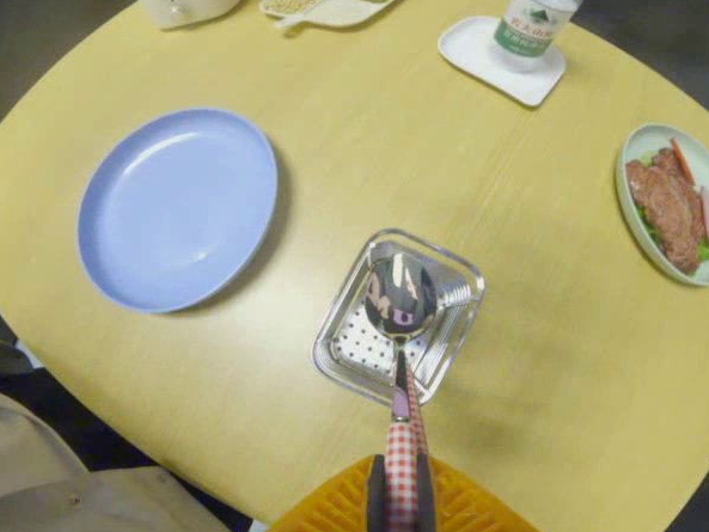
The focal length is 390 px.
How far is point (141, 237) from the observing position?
0.340 metres

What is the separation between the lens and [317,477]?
29.4 cm

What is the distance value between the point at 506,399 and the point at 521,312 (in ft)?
0.291

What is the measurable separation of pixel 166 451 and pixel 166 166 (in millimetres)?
313

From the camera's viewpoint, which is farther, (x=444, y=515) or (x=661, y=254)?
(x=661, y=254)

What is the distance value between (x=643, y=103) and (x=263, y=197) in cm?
47.9

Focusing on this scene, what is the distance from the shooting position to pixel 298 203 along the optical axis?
345 millimetres

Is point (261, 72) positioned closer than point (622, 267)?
No

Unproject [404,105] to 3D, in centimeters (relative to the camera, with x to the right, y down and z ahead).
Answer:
(4.5, -18.7, 36.4)

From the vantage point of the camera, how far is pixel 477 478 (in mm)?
283

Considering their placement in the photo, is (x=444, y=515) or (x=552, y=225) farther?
(x=552, y=225)

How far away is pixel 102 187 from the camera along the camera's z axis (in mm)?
334

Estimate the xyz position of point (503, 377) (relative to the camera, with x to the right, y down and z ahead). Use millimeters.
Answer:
(126, 107, 302)

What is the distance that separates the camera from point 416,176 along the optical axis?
34.7cm

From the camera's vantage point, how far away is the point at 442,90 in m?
0.368

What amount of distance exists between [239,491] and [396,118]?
432 mm

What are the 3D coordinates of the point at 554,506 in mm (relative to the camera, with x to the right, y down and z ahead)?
(185, 261, 269)

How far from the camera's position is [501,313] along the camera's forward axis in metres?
0.315

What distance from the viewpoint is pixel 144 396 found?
12.45 inches

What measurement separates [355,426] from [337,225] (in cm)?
19.7
